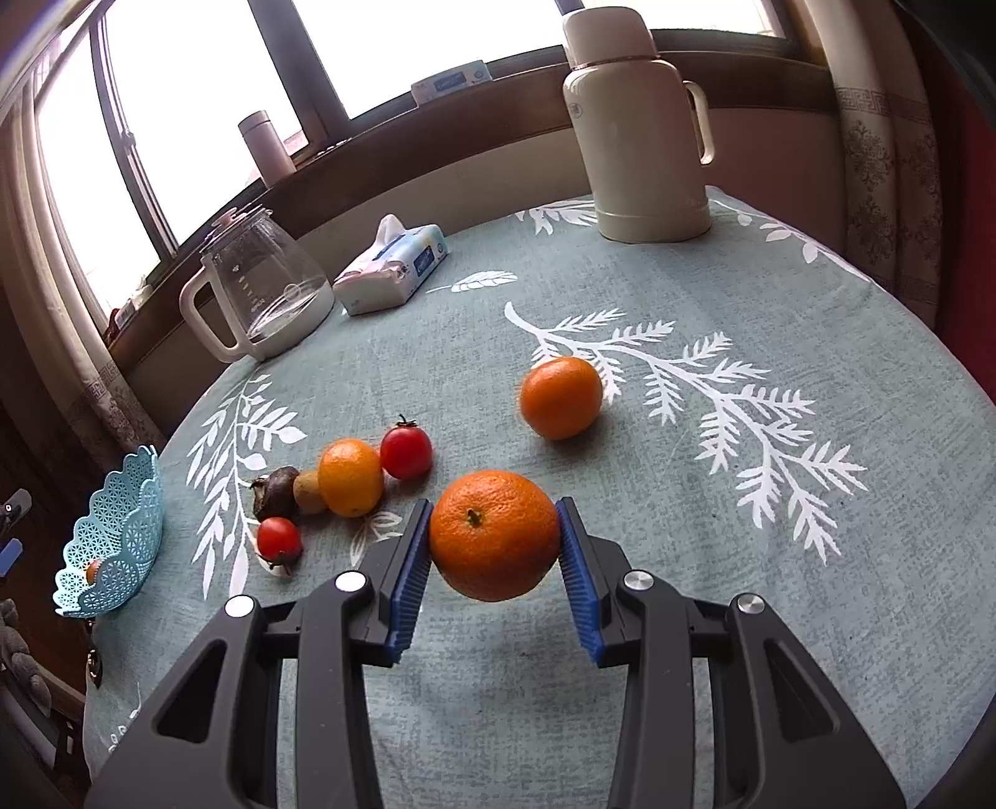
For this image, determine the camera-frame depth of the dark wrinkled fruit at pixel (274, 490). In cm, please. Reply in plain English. Depth: 20.0 cm.
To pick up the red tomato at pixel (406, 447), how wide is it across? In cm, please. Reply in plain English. Probably around 3.0 cm.
